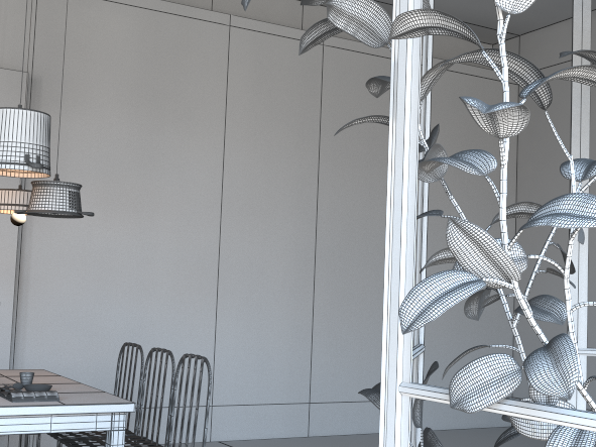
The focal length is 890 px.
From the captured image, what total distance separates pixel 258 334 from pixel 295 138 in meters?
1.88

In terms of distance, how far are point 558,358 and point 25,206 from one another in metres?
4.45

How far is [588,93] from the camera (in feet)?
8.30

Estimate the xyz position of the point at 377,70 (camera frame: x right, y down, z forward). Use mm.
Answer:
(806, -1548, 9021)

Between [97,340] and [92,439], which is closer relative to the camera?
[92,439]

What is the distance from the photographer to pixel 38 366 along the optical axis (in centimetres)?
728

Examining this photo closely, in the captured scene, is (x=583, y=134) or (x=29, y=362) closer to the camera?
(x=583, y=134)

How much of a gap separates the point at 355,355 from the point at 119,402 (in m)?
4.90

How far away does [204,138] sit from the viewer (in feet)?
26.5

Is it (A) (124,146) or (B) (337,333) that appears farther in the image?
(B) (337,333)

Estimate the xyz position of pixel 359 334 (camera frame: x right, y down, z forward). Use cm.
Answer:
(60, 109, 874)

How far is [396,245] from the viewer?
5.01 feet

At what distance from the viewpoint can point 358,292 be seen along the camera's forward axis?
8.77 meters

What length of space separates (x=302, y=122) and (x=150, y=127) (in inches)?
59.4

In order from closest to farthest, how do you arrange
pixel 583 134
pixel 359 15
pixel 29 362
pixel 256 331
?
pixel 359 15
pixel 583 134
pixel 29 362
pixel 256 331

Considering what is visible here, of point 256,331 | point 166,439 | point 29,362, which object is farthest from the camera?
point 256,331

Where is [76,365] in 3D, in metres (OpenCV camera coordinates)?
(-1.82, 1.17, 7.42)

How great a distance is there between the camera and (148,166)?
781cm

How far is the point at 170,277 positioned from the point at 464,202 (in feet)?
11.1

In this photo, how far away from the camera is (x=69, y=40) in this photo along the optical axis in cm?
755

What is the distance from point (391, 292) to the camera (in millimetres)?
1529

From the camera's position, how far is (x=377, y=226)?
29.2 feet

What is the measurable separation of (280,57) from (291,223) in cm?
158
